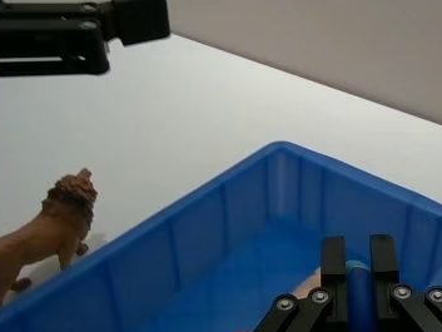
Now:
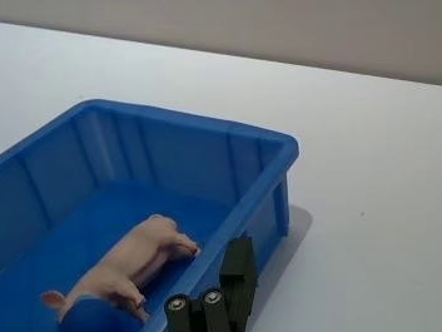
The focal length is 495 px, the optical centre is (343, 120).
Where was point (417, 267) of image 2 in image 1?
out of view
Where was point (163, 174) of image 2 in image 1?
[331, 223]
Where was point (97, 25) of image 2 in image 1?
[266, 55]
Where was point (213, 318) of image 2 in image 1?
on the gripper
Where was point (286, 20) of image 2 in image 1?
out of view
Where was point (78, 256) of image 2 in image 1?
[250, 287]
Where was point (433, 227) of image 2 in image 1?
out of view
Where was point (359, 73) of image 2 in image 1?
out of view
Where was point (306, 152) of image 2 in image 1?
out of view
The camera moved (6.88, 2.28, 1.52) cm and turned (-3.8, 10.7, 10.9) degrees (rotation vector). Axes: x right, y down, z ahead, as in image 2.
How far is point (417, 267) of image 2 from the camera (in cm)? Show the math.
In image 1: out of view, so can't triangulate
Estimated depth ≈ 32.9 cm
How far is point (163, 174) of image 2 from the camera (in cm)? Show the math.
In image 1: (331, 223)
Lens distortion: small
Corrected for the turn = (331, 223) rotated by (3.8, -10.7, -10.9) degrees = (255, 200)
Disparity in x = 255 - 163 = 92 px
Pixels from centre = 255 - 343 = -88 px
Depth = (focal length × move right - pixels from centre × move ahead) / disparity = (495 × 6.88 - (-88) × 1.52) / 92 = (3405.6 - (-133.76)) / 92 = 3539.36 / 92 = 38.5 cm
